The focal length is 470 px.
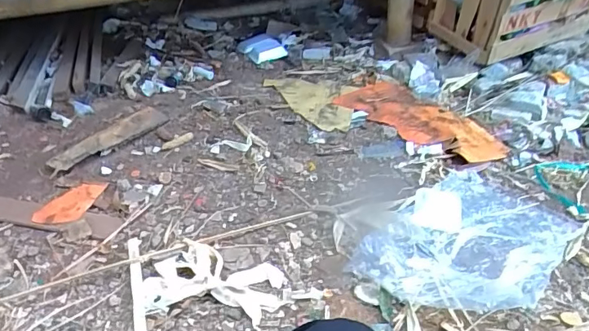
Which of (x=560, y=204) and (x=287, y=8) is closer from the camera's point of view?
(x=560, y=204)

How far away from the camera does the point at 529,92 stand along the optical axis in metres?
1.669

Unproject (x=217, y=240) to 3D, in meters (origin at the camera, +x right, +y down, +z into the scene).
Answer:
(-0.200, 0.195, 1.229)

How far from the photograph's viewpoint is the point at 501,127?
159.1 centimetres

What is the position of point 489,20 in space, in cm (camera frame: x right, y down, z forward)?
(71.6, -53.3, 174.7)

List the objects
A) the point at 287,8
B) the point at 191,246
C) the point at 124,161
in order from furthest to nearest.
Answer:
the point at 287,8
the point at 124,161
the point at 191,246

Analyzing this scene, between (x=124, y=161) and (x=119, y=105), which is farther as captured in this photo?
(x=119, y=105)

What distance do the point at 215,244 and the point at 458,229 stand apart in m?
0.619

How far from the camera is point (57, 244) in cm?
123.4

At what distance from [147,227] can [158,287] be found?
0.804 ft

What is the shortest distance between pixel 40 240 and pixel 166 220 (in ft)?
1.076

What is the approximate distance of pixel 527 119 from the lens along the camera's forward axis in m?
1.581

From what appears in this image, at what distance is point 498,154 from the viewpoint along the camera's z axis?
146.8 cm

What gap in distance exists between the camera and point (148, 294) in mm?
1076

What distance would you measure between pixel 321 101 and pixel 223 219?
705mm

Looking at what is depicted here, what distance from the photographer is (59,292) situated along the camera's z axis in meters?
1.106

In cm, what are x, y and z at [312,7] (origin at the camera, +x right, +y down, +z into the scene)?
(9.0, -77.8, 233.8)

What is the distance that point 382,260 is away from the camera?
3.636 ft

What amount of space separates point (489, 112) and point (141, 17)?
1.677 m

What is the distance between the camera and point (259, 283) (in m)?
1.094

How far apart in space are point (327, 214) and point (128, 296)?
0.539 m

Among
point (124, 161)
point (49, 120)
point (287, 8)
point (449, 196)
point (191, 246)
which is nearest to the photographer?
point (191, 246)

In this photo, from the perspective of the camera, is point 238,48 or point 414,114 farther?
point 238,48
